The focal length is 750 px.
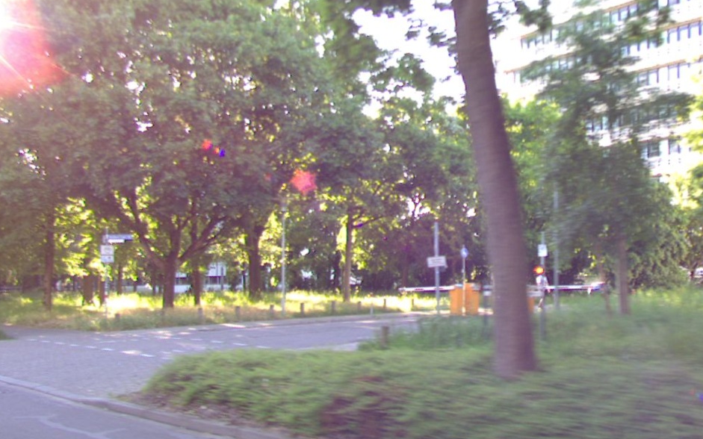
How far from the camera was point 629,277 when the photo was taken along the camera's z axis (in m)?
14.0

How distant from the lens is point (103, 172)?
2493cm

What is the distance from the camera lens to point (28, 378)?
44.5 ft

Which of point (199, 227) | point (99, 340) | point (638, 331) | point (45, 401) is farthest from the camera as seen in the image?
point (199, 227)

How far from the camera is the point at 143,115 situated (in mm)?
23977

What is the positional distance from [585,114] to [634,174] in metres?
1.54

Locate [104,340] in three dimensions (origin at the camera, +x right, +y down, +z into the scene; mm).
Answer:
(-6882, 3372, 22105)

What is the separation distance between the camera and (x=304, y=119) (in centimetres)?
2745

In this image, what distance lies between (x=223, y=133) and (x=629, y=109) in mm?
15290

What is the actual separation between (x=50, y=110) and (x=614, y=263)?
1954 cm

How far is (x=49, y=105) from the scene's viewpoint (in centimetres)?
2602

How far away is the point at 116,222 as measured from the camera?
3524 cm

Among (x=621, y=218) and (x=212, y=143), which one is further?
(x=212, y=143)

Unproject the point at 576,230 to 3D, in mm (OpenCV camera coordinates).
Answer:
(13215, 587, 42517)

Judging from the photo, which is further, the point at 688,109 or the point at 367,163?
the point at 367,163

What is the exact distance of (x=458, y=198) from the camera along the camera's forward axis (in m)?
37.4

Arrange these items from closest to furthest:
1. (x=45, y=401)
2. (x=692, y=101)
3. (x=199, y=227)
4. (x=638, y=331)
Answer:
(x=45, y=401), (x=638, y=331), (x=692, y=101), (x=199, y=227)

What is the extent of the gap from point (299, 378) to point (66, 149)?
61.1 ft

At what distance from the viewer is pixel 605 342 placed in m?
12.3

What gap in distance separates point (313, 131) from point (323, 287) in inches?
1748

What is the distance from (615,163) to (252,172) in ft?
46.6

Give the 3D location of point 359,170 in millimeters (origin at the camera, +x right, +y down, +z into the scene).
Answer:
(370, -1713, 27391)
